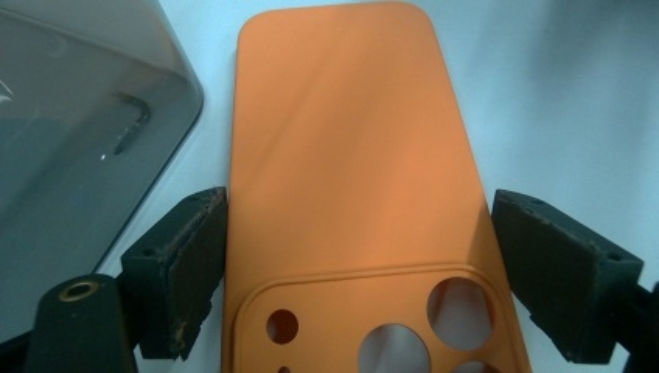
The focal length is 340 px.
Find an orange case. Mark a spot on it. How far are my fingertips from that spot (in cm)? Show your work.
Where the fingertips would meet: pixel (360, 205), depth ≈ 11.2 cm
Orange case: pixel (359, 224), depth ≈ 8.1 cm
Ahead = object depth − fingertip depth = 8.1 − 11.2 = -3.1 cm
Right of the fingertips ≈ -0.3 cm
Down from the fingertips ≈ 0.3 cm
Straight-line distance = √(ahead² + right² + down²) = √((-3.1)² + (-0.3)² + 0.3²) = 3.1 cm
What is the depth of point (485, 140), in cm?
11.9
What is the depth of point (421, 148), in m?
0.09
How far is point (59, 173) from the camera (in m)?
0.12
